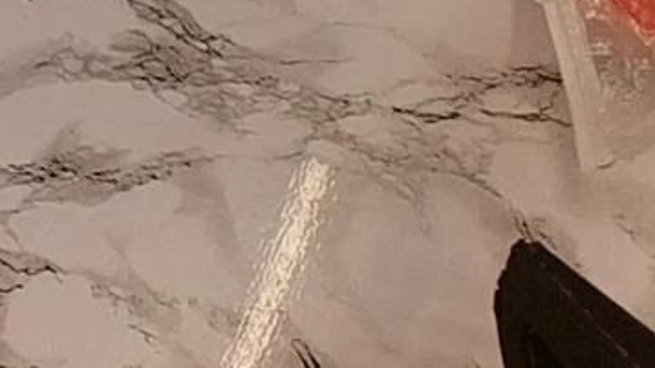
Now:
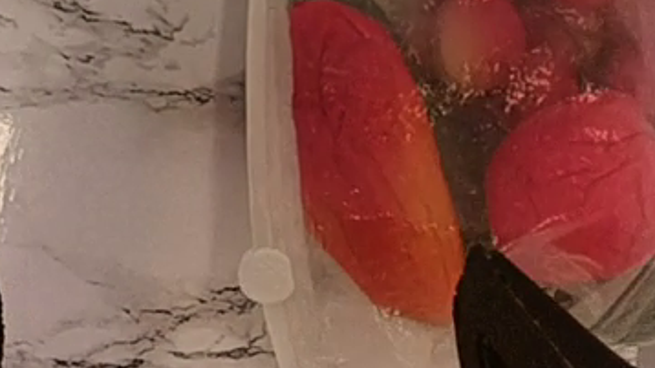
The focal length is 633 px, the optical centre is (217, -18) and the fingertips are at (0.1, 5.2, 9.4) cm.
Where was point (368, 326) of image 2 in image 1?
[621, 27]
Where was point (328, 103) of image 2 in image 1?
out of view
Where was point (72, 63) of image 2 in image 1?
out of view
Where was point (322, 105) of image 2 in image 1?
out of view
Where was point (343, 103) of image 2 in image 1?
out of view
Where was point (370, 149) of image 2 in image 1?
out of view
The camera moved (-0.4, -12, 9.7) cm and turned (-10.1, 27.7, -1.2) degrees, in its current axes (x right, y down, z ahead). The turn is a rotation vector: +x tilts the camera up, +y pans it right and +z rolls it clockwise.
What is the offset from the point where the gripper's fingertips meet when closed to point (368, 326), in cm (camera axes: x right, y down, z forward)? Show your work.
Match in image 1: (621, 27)
Lens distortion: too large to triangulate
Estimated depth ≈ 15.9 cm
Right of the camera ≈ 4.3 cm
Down from the camera ≈ 9.8 cm
From the fingertips = (right, down, depth) - fingertips = (4.3, 9.8, 15.9) - (0.1, 5.2, 9.4) = (4.2, 4.6, 6.5) cm
Between the fingers? no
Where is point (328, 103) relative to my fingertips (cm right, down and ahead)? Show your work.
Match in image 1: out of view, so can't triangulate
Estimated depth ≈ 17.8 cm
Right of the camera = (x - centre x) · depth / focal length = (328 - 217) · 17.8 / 633 = 3.1 cm
Down from the camera = (y - centre y) · depth / focal length = (103 - (-18)) · 17.8 / 633 = 3.4 cm
From the fingertips = (right, down, depth) - fingertips = (3.1, 3.4, 17.8) - (0.1, 5.2, 9.4) = (3.0, -1.8, 8.4) cm
Between the fingers? no
